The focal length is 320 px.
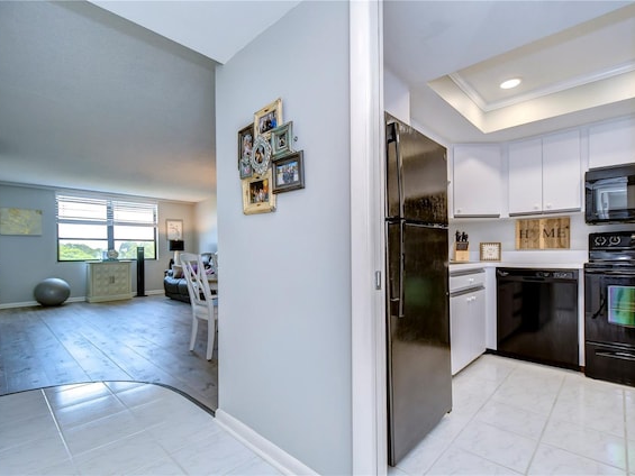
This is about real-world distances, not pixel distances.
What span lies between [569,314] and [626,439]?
116 cm

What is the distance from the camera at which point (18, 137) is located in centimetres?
390

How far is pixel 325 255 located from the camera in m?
1.46

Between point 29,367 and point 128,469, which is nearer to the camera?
point 128,469

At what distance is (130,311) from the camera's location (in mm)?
5649

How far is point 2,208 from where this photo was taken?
243 inches

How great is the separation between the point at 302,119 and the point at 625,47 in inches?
96.9

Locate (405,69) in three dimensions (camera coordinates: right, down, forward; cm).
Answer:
(57, -110, 210)

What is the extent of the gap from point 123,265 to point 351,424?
7.32m

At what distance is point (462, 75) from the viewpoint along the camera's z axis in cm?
260

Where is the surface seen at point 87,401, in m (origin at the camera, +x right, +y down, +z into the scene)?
(-1.65, 1.17, 2.37)

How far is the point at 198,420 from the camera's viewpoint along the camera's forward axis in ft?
6.86

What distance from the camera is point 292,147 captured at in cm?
158

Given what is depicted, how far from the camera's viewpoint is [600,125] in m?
2.82

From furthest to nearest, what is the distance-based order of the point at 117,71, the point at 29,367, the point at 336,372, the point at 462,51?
the point at 29,367 → the point at 117,71 → the point at 462,51 → the point at 336,372

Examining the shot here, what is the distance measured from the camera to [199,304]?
356 cm

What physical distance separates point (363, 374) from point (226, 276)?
1082 millimetres

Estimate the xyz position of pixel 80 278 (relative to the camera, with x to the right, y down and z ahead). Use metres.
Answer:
(-5.03, 0.87, 7.02)

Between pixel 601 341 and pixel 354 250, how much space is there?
2551 millimetres

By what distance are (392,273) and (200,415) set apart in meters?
1.62

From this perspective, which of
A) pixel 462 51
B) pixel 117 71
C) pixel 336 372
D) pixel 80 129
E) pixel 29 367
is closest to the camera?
pixel 336 372

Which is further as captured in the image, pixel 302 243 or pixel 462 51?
pixel 462 51

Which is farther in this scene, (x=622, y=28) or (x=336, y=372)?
(x=622, y=28)
